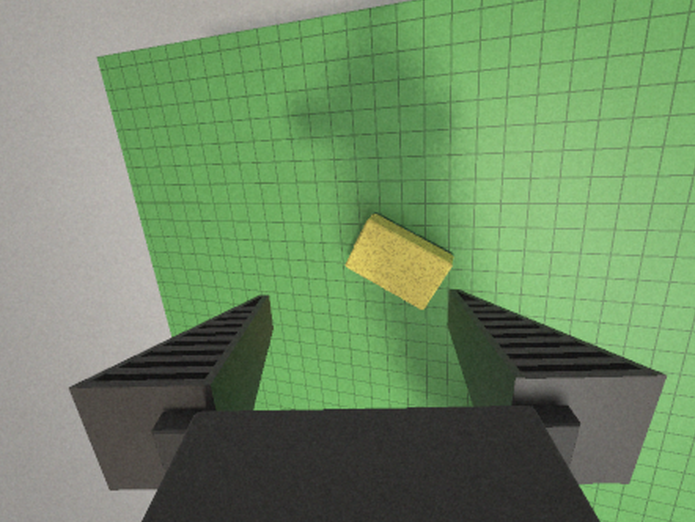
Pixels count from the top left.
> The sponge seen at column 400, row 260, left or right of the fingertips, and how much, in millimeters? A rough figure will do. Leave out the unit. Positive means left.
-50
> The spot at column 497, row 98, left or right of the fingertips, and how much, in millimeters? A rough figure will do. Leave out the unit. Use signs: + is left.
-136
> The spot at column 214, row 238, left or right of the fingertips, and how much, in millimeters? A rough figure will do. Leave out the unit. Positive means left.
198
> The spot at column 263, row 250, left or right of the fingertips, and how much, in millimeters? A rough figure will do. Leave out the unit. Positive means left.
124
